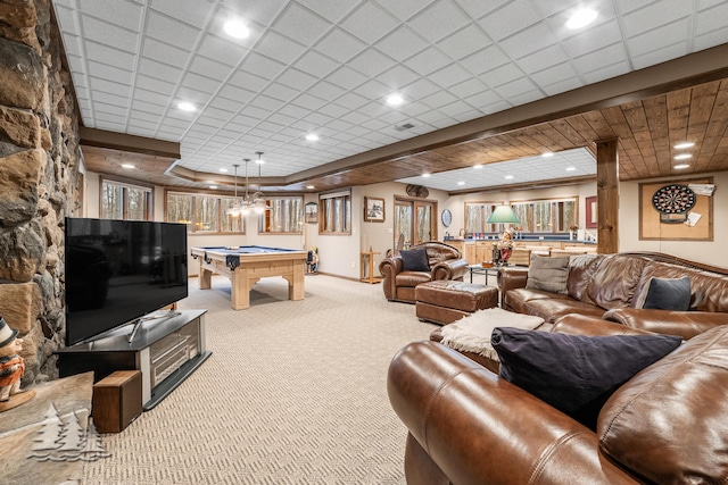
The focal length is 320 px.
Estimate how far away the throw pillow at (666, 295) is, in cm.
217.4
